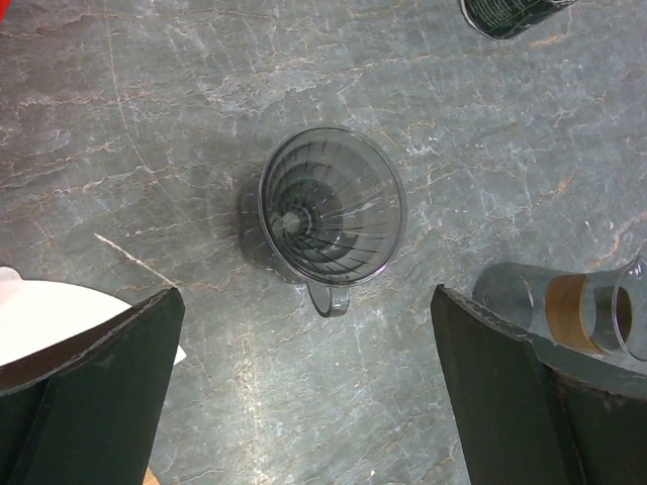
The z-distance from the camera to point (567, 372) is 7.8 cm.
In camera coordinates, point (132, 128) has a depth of 30.6 cm.
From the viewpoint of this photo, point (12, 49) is 27.7 cm away.
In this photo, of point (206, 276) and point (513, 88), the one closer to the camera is point (206, 276).
